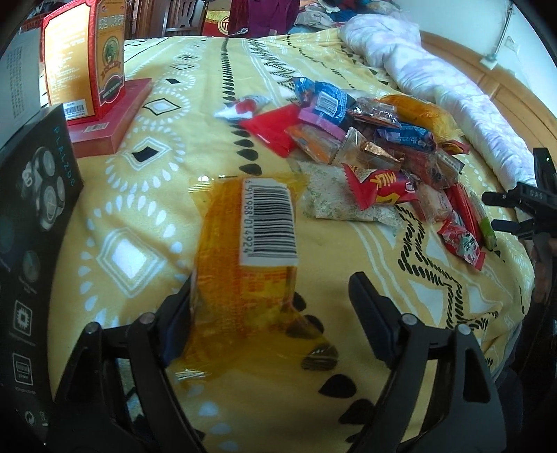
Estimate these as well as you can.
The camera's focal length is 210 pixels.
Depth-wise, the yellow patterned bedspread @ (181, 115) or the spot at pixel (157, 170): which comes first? the spot at pixel (157, 170)
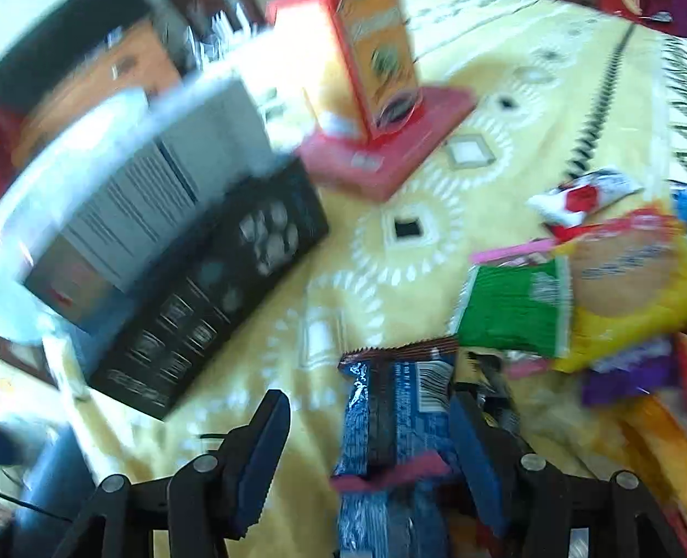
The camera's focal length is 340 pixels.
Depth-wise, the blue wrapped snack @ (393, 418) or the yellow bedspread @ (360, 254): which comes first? the blue wrapped snack
